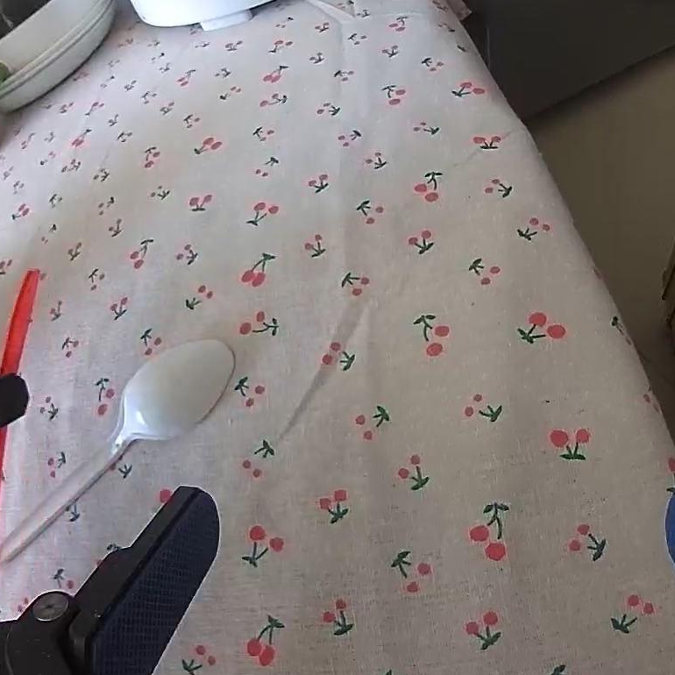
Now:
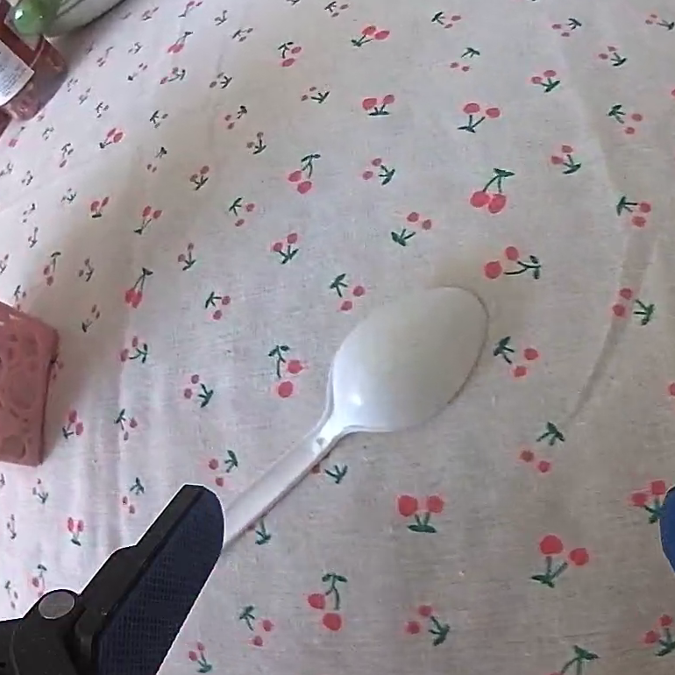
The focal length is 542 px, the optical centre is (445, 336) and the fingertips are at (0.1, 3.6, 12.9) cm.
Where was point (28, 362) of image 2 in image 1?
out of view
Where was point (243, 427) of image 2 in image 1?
[72, 435]
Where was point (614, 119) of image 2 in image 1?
[361, 212]
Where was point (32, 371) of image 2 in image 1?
out of view
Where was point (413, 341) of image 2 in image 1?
[176, 378]
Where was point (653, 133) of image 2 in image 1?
[389, 222]
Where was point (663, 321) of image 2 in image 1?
[360, 368]
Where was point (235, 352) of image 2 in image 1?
[75, 381]
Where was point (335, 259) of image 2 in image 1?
[147, 317]
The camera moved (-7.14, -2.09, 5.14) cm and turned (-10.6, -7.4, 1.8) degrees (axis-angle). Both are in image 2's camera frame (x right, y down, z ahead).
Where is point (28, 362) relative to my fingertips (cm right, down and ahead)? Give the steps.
In image 1: out of view, so can't triangulate
Depth ≈ 18.9 cm
Right of the camera ≈ -18.6 cm
Down from the camera ≈ 1.2 cm
Offset = (right, down, depth) - fingertips = (-18.6, 1.2, 18.9) - (0.1, 3.6, 12.9) = (-18.7, -2.4, 6.0) cm
If I closed now, would that point be between the fingertips? no
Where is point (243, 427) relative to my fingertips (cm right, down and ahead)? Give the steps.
In image 1: (72, 435)
Lens distortion: too large to triangulate
Depth ≈ 17.3 cm
Right of the camera ≈ -6.8 cm
Down from the camera ≈ 3.1 cm
Offset = (right, down, depth) - fingertips = (-6.8, 3.1, 17.3) - (0.1, 3.6, 12.9) = (-6.9, -0.5, 4.4) cm
If I closed now, would that point be between the fingertips? no
